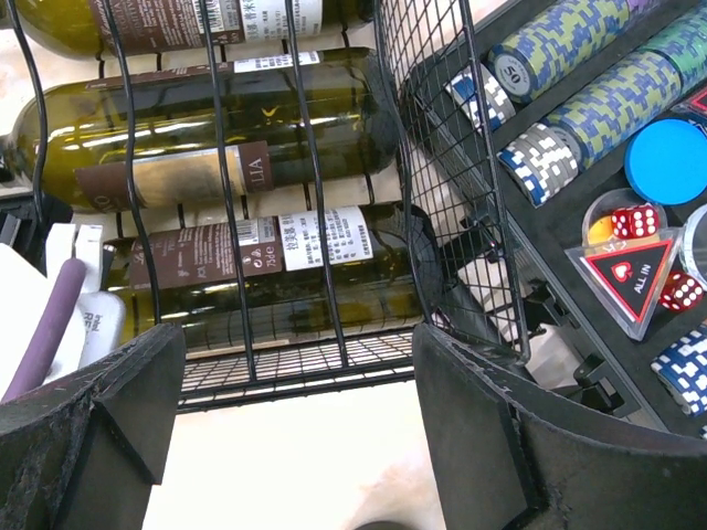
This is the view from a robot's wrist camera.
Ignoring left and right, is the label at <178, 177> up or down from the wine rack at <467, 295> in the picture? up
Which way along the image's horizontal axis does the wine rack at <467, 295> need to go to meet the label at <178, 177>? Reply with left or right. left
Does the gripper undershoot the label at <178, 177> with its fingertips when it advances 30cm in its pointing direction? no
